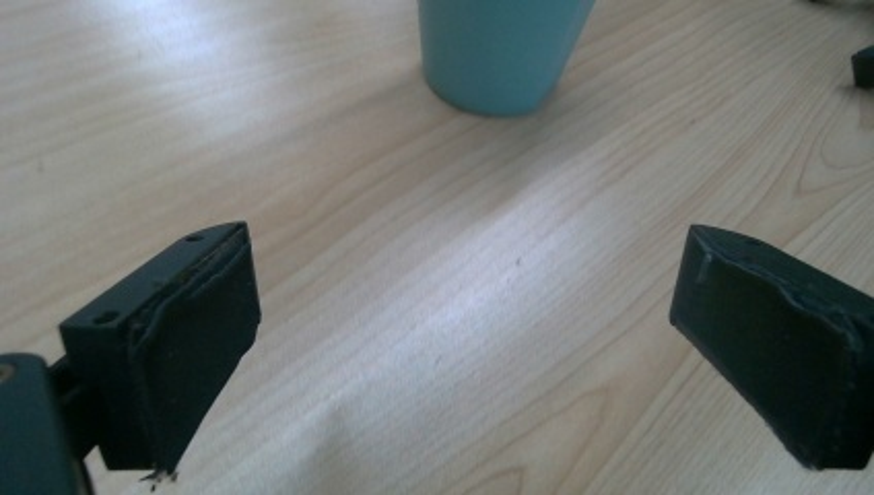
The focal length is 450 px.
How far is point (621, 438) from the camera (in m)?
0.14
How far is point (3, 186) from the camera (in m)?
0.18
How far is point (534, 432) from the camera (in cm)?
14.3
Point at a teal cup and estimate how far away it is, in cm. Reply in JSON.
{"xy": [499, 44], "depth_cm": 18.8}
